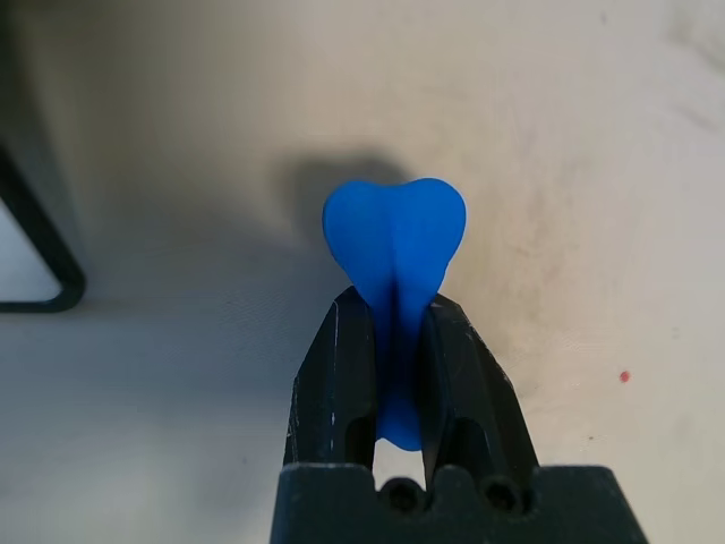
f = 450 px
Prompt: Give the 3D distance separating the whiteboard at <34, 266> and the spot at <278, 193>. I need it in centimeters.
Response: 7 centimeters

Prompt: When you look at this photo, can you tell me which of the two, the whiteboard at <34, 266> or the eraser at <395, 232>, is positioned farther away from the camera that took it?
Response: the whiteboard

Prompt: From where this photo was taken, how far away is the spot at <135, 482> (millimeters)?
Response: 147 millimeters

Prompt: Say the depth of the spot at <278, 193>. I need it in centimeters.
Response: 13 centimeters

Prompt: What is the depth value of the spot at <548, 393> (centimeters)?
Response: 15 centimeters

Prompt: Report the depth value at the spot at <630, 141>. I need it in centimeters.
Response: 13 centimeters

